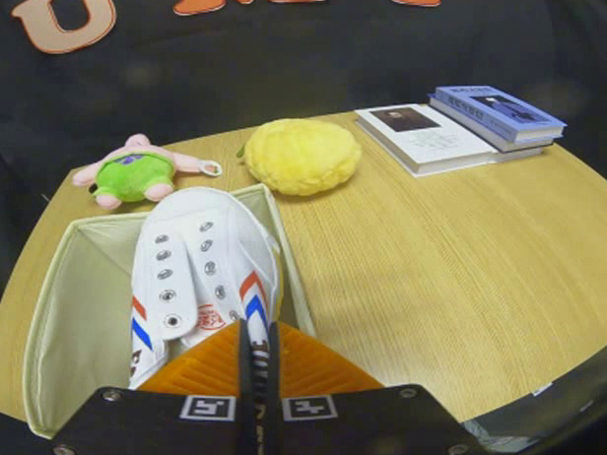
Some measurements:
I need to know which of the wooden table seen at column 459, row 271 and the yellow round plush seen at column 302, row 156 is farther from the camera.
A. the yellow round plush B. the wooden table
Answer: A. the yellow round plush
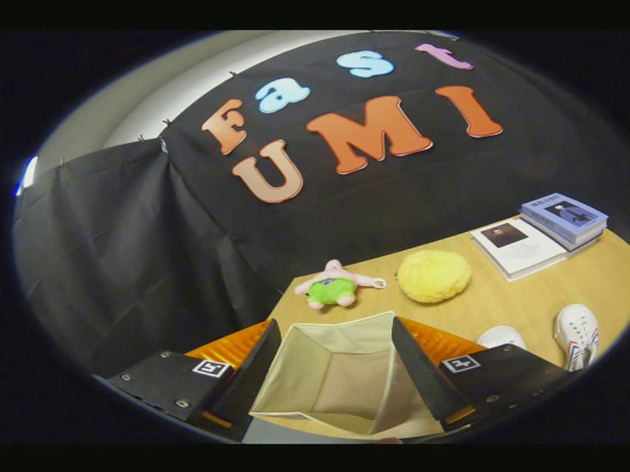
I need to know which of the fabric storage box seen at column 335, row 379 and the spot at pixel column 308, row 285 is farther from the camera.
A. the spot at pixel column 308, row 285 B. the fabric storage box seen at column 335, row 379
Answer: A. the spot at pixel column 308, row 285
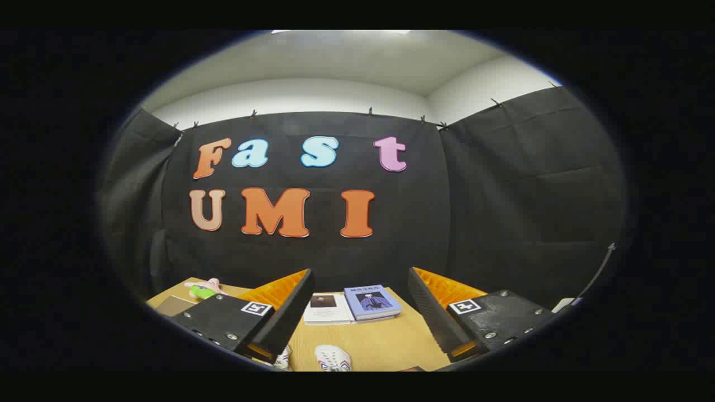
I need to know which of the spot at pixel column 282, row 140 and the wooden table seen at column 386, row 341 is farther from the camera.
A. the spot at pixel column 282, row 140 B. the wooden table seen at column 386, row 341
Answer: A. the spot at pixel column 282, row 140
